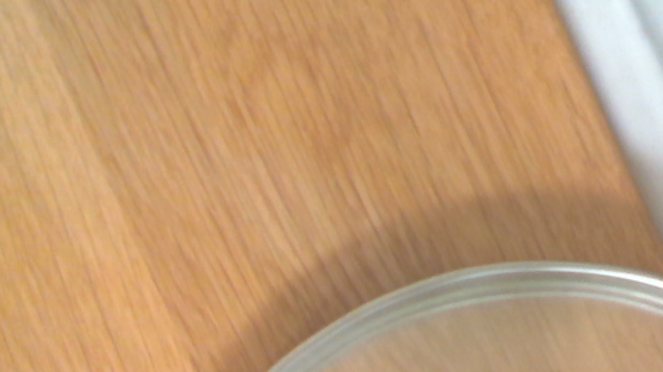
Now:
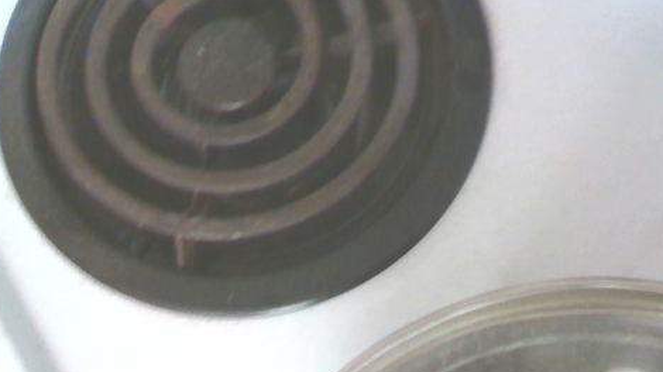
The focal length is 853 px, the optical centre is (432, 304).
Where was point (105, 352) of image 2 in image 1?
out of view
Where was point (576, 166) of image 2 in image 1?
out of view
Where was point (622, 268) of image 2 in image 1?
out of view
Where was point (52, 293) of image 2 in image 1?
out of view
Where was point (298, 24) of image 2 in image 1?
out of view
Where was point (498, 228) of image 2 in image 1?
out of view
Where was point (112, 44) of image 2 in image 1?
out of view
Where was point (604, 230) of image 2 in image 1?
out of view
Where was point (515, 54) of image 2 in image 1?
out of view
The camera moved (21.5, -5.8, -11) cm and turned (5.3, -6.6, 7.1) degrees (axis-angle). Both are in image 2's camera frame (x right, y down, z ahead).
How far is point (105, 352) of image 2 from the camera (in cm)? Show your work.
In image 1: out of view, so can't triangulate
Depth ≈ 30.7 cm
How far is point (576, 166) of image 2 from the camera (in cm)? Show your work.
In image 1: out of view, so can't triangulate
Depth ≈ 31.2 cm
